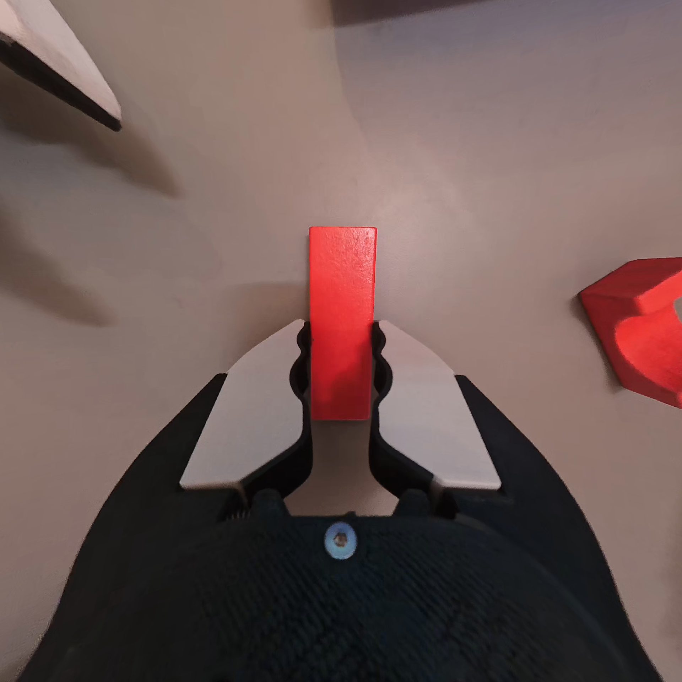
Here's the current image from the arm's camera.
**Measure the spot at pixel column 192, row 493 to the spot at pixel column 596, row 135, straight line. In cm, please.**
20.7 cm

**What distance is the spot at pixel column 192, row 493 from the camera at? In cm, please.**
6.1 cm

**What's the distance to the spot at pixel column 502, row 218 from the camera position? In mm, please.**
138 mm

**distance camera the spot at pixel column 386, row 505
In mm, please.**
172 mm

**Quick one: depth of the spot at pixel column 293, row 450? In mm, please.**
70 mm

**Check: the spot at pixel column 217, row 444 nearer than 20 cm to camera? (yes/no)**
yes

